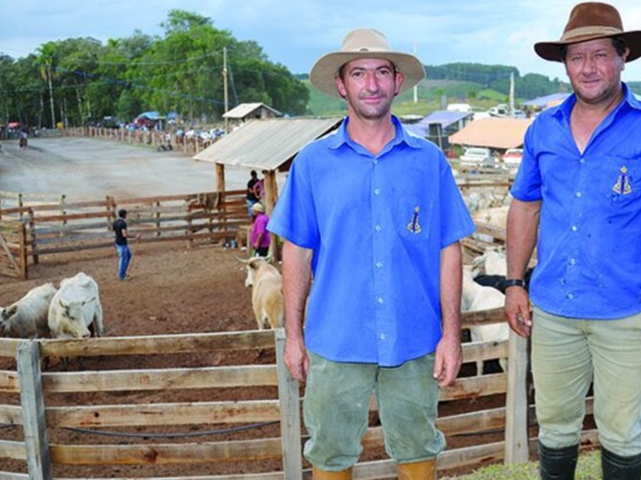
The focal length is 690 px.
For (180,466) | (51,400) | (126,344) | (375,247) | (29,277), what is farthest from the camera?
(29,277)

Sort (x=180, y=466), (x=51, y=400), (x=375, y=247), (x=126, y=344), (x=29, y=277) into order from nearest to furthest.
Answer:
(x=375, y=247)
(x=126, y=344)
(x=180, y=466)
(x=51, y=400)
(x=29, y=277)

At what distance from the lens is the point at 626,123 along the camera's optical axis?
9.38ft

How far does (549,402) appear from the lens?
10.1ft

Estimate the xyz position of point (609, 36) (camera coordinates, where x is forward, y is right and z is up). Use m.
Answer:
(2.86, 1.22, 0.86)

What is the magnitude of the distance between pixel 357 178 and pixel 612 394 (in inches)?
56.3

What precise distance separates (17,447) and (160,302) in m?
7.75

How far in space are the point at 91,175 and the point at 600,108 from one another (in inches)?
1493

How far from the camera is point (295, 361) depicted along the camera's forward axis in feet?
9.83

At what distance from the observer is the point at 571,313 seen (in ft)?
9.60

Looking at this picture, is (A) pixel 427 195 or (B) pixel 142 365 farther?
(B) pixel 142 365

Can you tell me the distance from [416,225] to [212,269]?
12745 mm

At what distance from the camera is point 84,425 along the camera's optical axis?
470 centimetres

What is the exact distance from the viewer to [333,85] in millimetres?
3404

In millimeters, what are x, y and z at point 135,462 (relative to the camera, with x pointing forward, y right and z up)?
(4799, -1249, -1511)

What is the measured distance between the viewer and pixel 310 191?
9.71 feet

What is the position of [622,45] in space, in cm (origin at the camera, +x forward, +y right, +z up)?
(297, 132, 85)

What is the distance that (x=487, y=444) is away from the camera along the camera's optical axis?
4831mm

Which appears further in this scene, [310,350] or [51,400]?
[51,400]

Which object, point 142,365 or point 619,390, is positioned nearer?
point 619,390

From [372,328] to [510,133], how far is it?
45537 mm

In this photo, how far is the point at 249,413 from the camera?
4.62 meters

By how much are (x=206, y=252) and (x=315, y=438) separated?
14.7m
